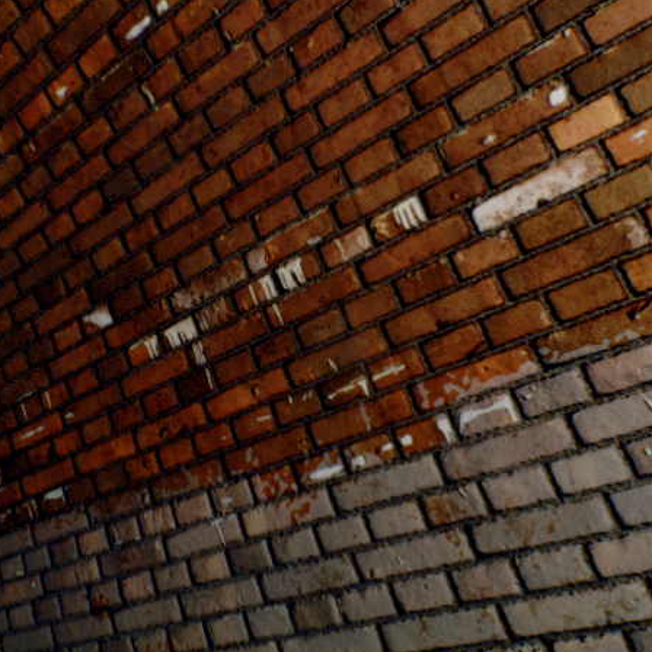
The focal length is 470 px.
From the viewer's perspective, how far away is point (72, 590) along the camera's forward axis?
160 centimetres

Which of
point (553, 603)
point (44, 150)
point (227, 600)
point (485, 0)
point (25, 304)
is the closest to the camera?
point (553, 603)

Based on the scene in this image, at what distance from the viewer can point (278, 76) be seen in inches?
54.2

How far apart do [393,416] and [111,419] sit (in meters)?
1.01

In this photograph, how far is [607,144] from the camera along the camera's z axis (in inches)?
45.9

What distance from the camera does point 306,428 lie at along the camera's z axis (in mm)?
1359

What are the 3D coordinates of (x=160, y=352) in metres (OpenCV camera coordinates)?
(-0.57, 0.09, 1.54)

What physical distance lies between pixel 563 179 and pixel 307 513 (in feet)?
3.57

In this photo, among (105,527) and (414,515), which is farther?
(105,527)

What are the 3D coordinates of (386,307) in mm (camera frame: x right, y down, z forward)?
(157, -49, 1306)

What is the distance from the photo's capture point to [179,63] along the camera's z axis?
1425mm

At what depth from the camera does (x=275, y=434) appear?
1.39 m

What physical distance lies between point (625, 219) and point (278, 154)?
2.94ft

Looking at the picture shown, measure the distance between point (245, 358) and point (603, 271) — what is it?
96 centimetres

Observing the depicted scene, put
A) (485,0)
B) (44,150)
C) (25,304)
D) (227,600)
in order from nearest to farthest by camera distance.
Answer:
(485,0) < (227,600) < (44,150) < (25,304)

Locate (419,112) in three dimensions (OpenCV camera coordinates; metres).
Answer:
(0.24, -0.57, 1.29)

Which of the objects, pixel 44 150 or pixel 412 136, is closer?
pixel 412 136

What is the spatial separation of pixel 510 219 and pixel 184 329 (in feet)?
3.31

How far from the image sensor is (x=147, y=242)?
5.07 feet

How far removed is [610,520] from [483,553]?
0.93 ft

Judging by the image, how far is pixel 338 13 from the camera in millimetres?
1314

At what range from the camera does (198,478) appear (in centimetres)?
147

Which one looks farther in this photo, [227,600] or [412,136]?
[227,600]
